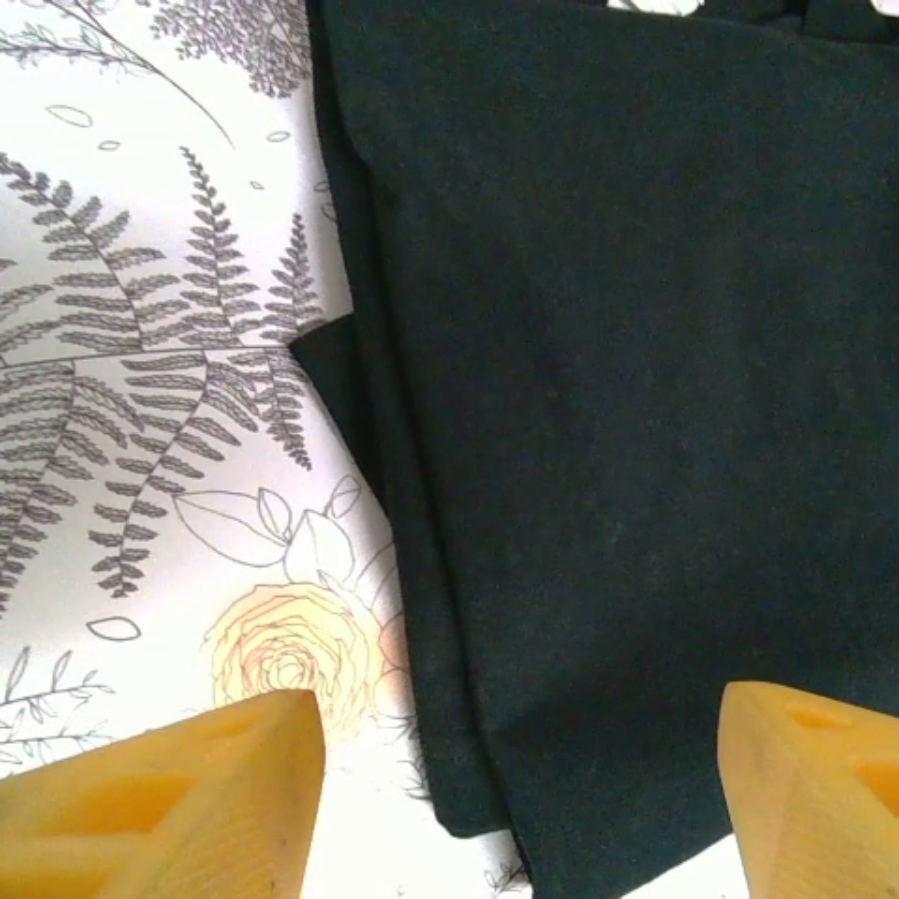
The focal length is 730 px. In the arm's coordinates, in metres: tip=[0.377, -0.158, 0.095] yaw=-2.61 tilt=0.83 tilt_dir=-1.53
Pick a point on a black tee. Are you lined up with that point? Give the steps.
Black tee: at (690, 373)
Spot straight below the gripper: (360, 689)
Error right in the image ≈ 0.087 m
Error up in the image ≈ 0.083 m
Image right, in the arm's axes = (cos(yaw), sin(yaw)) = (cos(-2.61), sin(-2.61)) = (-0.862, -0.507)
Image up, in the arm's axes = (-sin(yaw), cos(yaw)) = (0.507, -0.862)
Move = error right · image right + error up · image up = 0.087 · (-0.862, -0.507) + 0.083 · (0.507, -0.862) = (-0.033, -0.116) m
Goal = tip + move = (0.377, -0.158) + (-0.033, -0.116) = (0.344, -0.274) m
Length of the move = √((-0.033)² + (-0.116)²) = 0.121 m
Lined up (within 0.02 m)? 0.121 ≥ 0.02, so no
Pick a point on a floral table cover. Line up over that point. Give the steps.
Floral table cover: at (90, 373)
Spot straight below the gripper: (360, 689)
Error right in the image ≈ -0.060 m
Error up in the image ≈ 0.064 m
Image right, in the arm's axes = (cos(yaw), sin(yaw)) = (cos(-2.61), sin(-2.61)) = (-0.862, -0.507)
Image up, in the arm's axes = (-sin(yaw), cos(yaw)) = (0.507, -0.862)
Move = error right · image right + error up · image up = -0.060 · (-0.862, -0.507) + 0.064 · (0.507, -0.862) = (0.084, -0.025) m
Goal = tip + move = (0.377, -0.158) + (0.084, -0.025) = (0.461, -0.183) m
Length of the move = √(0.084² + (-0.025)²) = 0.088 m
Lined up before moving (within 0.02 m)? 0.088 ≥ 0.02, so no
